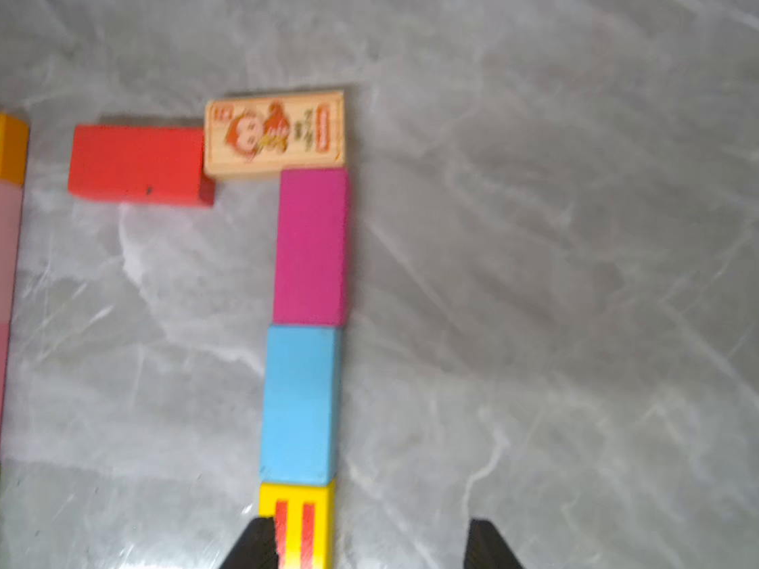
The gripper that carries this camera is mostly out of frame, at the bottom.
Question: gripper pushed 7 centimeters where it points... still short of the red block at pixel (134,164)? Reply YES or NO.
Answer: YES

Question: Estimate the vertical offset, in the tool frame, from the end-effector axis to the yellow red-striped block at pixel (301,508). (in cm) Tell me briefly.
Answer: You'd move 6 centimeters down.

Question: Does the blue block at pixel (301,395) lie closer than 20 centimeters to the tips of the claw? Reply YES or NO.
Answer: YES

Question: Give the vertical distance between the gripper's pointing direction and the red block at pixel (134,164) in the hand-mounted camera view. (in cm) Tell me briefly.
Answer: 4 centimeters up in the tool frame.

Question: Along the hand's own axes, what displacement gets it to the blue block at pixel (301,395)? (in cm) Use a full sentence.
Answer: Shift 3 centimeters to the left, 3 centimeters down and 8 centimeters forward.

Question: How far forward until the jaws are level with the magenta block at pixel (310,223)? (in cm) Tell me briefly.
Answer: I'd say 11 centimeters.

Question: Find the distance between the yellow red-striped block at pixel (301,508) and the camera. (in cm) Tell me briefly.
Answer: The depth is 18 centimeters.

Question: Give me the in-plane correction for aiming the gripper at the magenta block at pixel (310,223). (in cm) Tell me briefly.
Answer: Correction is 3 centimeters to the left and 3 centimeters up.

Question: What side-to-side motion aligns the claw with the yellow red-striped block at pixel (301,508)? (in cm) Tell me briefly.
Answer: 3 centimeters to the left or so.

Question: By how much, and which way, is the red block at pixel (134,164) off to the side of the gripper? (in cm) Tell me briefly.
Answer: From here, 10 centimeters to the left.

